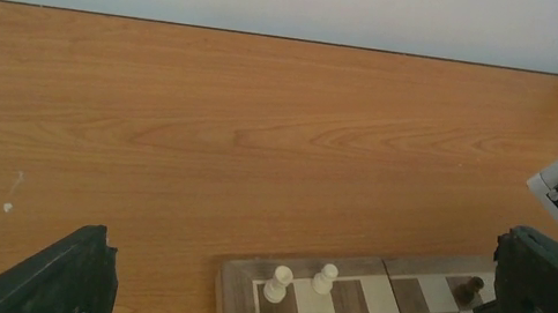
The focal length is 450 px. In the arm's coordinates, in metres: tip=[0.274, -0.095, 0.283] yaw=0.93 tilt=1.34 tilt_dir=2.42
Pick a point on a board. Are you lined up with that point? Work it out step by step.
Board: pixel (394, 310)
Going straight down, the gripper lands: below the image
Error right in the image: about 0.157 m
Error up in the image: about 0.124 m
Image right, in the arm's axes = (cos(yaw), sin(yaw)) = (cos(0.93), sin(0.93)) = (0.598, 0.802)
Image up, in the arm's axes = (-sin(yaw), cos(yaw)) = (-0.802, 0.598)
Move = error right * image right + error up * image up = 0.157 * (0.598, 0.802) + 0.124 * (-0.802, 0.598) = (-0.006, 0.200) m
Target = tip + move = (0.274, -0.095) + (-0.006, 0.200) = (0.268, 0.105) m
Length of the move = sqrt((-0.006)^2 + 0.200^2) = 0.200 m
Lined up (within 0.02 m)? 0.200 >= 0.02, so no
